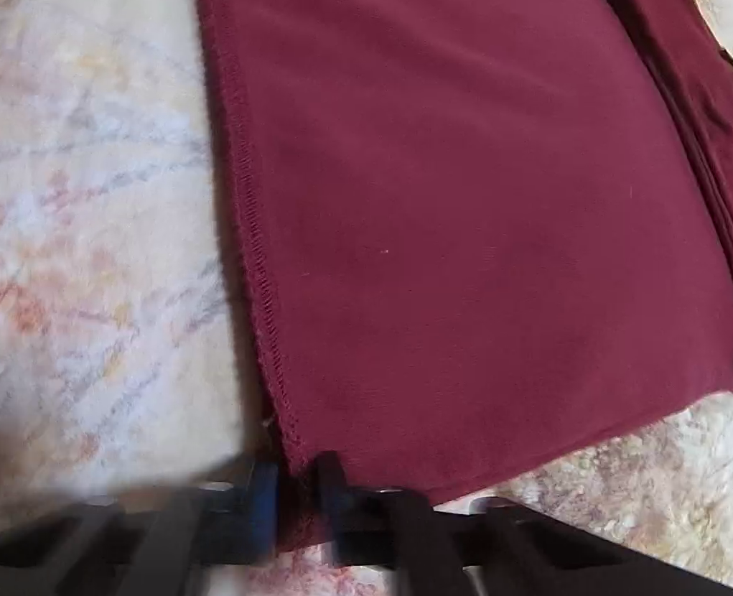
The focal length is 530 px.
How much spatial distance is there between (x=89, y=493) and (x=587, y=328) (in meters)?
0.203

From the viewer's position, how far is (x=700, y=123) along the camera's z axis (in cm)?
33.9

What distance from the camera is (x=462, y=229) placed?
210 millimetres

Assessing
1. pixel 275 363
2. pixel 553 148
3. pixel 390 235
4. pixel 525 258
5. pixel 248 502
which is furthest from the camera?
pixel 553 148

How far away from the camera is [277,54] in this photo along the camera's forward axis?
0.196 m

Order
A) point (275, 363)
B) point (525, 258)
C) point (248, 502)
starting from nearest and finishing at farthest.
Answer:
point (248, 502), point (275, 363), point (525, 258)

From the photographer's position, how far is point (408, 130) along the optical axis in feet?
0.702

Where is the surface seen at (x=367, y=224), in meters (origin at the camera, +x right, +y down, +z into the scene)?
(0.000, -0.026, 0.188)

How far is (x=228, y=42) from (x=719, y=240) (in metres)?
0.337

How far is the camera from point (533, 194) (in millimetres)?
236

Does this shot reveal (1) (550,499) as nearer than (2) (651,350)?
Yes

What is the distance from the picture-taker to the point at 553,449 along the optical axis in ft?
0.648

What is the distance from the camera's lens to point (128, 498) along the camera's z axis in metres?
0.129

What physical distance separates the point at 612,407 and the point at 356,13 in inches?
8.17

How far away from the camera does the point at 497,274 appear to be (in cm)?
21.0

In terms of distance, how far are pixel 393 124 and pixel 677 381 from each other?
0.192 metres

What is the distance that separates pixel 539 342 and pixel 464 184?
0.071 metres

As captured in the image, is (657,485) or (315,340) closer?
(315,340)

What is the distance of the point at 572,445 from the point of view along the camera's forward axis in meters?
0.204

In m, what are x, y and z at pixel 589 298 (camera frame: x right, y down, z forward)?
(0.102, -0.001, 0.230)

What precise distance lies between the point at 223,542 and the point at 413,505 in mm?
36

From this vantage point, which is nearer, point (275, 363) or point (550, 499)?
point (275, 363)

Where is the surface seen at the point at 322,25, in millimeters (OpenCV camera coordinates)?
(-16, -118, 211)
